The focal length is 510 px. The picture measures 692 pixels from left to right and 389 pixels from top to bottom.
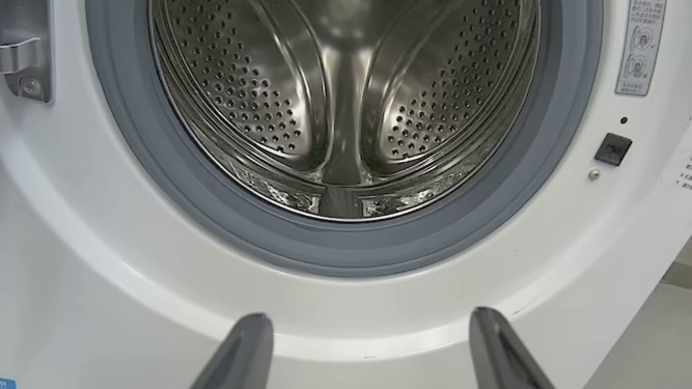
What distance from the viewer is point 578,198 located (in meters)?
0.377

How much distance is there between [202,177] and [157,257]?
7.4 cm

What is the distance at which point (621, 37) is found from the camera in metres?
0.325

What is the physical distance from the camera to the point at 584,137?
0.356 metres

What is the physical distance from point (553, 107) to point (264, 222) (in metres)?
0.225

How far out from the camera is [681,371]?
913mm

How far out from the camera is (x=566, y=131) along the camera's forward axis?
352 millimetres

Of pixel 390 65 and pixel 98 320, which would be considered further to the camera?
pixel 390 65

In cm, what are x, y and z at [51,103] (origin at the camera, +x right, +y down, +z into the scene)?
(-18.1, -5.5, 33.1)

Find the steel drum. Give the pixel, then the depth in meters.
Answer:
(346,29), 0.620 meters

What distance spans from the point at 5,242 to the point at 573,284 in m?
0.416

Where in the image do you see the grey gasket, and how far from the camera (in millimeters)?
(573, 81), 336 millimeters

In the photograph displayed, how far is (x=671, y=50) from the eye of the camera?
0.326 metres

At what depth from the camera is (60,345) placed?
406mm

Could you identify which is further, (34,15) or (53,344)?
(53,344)

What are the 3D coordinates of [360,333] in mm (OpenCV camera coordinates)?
(12, 121, 432)

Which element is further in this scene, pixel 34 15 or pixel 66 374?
pixel 66 374

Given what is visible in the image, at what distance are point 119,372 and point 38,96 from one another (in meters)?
0.228

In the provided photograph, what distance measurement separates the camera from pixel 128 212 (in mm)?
372
